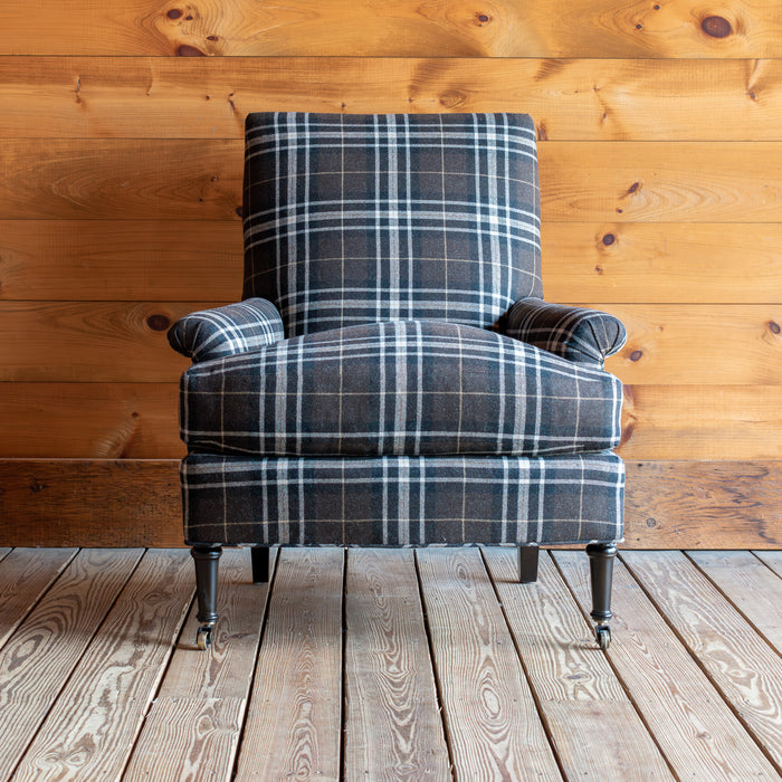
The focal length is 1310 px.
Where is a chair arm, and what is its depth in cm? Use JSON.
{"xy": [565, 330], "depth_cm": 221.5}
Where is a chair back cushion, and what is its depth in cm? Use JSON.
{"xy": [391, 216], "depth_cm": 254.2}
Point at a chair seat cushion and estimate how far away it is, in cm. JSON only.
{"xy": [399, 398], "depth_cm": 208.1}
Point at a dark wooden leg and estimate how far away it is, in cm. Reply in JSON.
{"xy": [601, 588], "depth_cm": 217.1}
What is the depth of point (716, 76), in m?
2.81
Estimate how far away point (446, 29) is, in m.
2.80
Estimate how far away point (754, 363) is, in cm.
285.1
